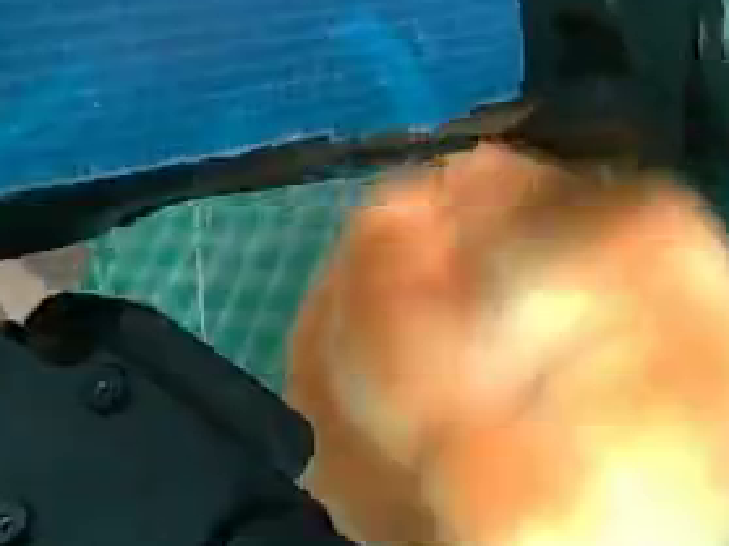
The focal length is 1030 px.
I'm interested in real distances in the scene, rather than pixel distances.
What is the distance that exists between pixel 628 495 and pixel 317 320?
0.168 feet

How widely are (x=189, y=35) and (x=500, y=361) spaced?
69mm

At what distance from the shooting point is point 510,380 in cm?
12.3

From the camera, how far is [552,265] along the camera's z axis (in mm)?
126

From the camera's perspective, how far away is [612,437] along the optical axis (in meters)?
0.116

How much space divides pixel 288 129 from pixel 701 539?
0.256ft

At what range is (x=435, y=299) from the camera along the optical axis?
0.428ft

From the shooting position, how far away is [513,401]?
122 millimetres

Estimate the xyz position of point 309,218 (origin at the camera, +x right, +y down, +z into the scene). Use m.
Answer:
(-0.011, -0.012, 0.228)

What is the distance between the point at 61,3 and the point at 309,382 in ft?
0.286

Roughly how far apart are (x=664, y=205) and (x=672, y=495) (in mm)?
37

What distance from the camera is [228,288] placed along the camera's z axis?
22.9cm

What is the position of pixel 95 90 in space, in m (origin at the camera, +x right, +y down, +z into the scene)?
(-0.016, -0.011, 0.063)

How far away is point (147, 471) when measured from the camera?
0.087 metres

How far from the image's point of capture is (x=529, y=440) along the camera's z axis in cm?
11.9

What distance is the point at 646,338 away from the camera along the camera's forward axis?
0.120 metres

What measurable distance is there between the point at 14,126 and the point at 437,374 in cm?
7.5

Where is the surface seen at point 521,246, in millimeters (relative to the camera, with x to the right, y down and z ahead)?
(20, -3, 128)
